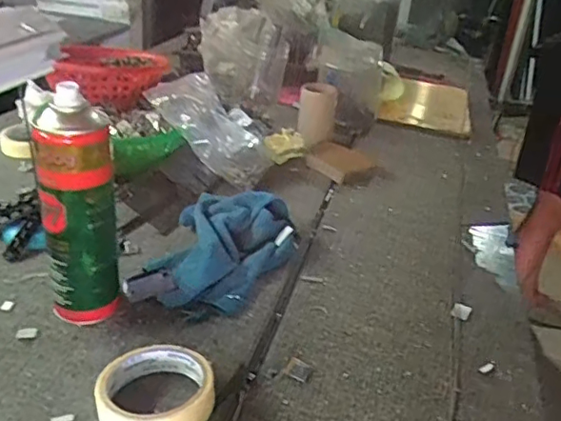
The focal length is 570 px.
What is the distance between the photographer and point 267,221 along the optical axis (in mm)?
685

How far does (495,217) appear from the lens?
2.815 feet

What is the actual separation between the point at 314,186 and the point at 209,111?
186 mm

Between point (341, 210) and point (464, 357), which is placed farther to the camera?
point (341, 210)

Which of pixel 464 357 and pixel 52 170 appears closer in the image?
pixel 52 170

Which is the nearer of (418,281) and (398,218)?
(418,281)

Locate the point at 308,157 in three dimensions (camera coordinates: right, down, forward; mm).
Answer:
(43, -82, 893)

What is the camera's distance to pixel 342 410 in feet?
1.630

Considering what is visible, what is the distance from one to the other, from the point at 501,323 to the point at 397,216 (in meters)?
0.216

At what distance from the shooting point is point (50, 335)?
52.5cm

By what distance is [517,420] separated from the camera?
1.659 feet

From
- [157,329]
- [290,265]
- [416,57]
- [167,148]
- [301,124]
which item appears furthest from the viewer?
[416,57]

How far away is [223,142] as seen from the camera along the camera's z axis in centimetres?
78.3

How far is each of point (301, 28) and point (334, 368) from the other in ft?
2.785

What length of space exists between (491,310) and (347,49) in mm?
513

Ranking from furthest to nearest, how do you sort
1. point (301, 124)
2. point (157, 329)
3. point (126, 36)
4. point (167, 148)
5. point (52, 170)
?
point (126, 36) > point (301, 124) > point (167, 148) > point (157, 329) > point (52, 170)

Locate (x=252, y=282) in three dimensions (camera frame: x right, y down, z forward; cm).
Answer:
(-3.0, 7.7, 61.5)

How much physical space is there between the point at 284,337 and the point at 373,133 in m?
0.547

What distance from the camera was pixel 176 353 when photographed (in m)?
0.493

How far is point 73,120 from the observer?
463mm

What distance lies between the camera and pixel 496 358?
579 millimetres

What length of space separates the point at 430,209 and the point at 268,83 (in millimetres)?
365

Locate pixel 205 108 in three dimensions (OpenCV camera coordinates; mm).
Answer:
(-109, -148, 830)
